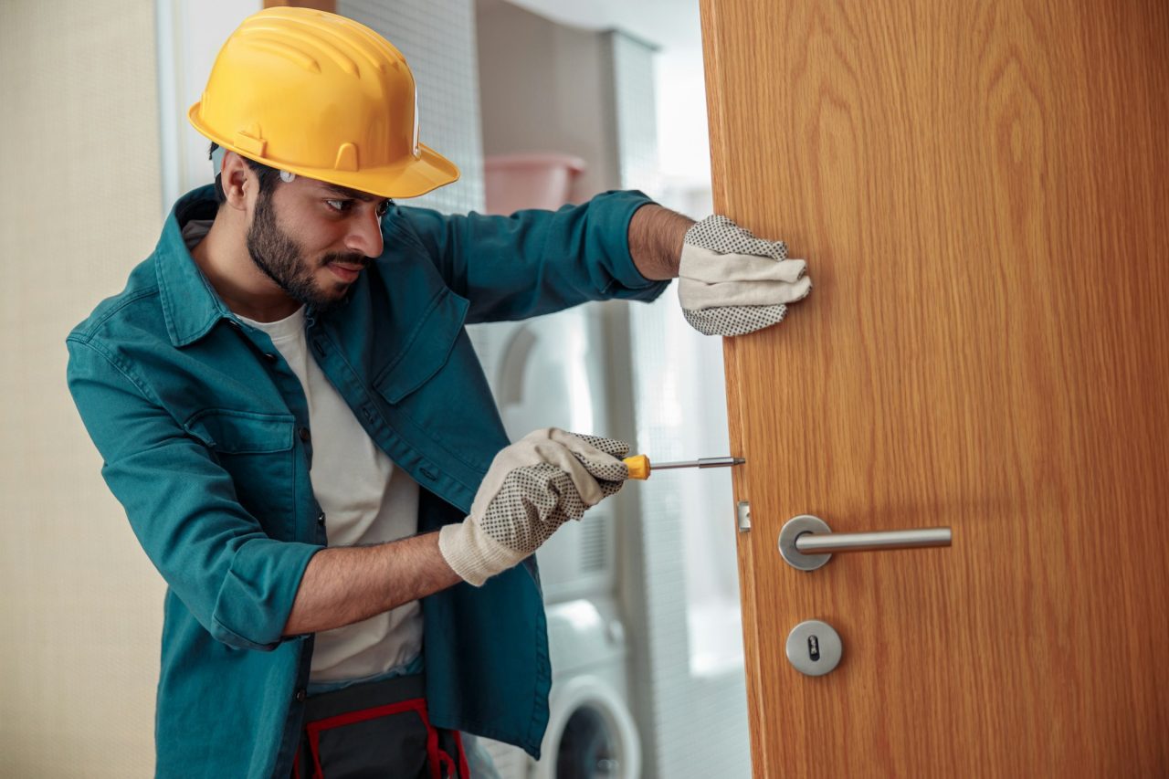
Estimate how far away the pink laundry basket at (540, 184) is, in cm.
278.1
